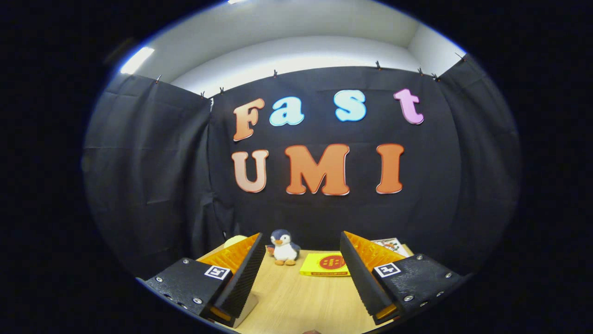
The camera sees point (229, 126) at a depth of 1.05 m.
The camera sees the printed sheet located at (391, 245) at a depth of 0.58 m.
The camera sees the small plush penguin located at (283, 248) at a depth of 0.67 m.
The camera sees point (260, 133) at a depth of 0.96 m.
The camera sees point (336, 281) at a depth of 0.47 m.
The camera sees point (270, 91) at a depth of 0.93 m.
